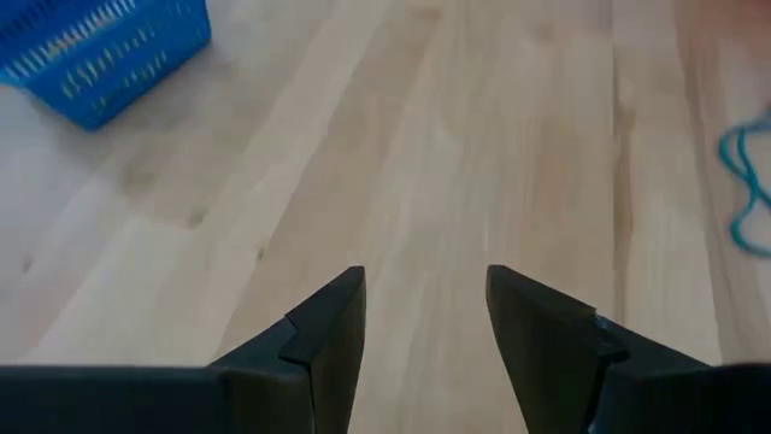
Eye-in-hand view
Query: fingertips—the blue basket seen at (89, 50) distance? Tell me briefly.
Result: It measures 0.271 m.
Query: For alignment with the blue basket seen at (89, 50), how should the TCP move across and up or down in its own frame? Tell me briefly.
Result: Move 0.199 m left and 0.074 m up.
